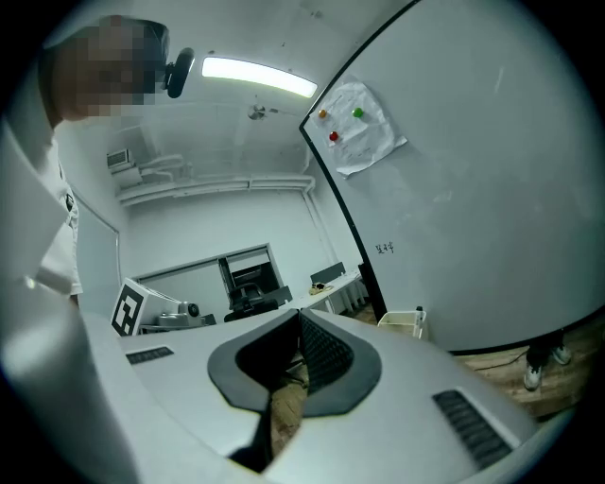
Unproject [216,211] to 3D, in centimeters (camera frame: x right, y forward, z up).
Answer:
(-145.0, 218.1, 48.7)

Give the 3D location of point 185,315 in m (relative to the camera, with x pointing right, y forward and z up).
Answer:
(-0.142, 0.134, -0.092)

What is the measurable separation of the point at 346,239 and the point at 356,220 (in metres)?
2.410

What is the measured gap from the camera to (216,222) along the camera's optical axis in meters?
2.136

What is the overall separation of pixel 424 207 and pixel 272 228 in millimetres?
2459

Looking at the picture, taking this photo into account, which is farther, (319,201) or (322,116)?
(319,201)

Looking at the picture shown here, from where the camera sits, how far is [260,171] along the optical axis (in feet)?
9.052

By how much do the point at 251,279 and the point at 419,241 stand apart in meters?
2.351

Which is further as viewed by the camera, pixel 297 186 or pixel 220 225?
pixel 297 186

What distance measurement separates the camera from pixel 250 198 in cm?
254.8

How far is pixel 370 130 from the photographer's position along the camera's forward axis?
11.84 inches

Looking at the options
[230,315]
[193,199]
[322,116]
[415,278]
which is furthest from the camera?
[193,199]

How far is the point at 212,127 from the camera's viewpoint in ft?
5.440

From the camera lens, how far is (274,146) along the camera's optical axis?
2.580 metres

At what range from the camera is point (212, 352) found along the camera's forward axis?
0.143 feet

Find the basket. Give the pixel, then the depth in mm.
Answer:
(405, 324), 282 mm

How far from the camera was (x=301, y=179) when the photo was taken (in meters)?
2.777

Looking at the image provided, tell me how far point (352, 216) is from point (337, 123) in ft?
0.984
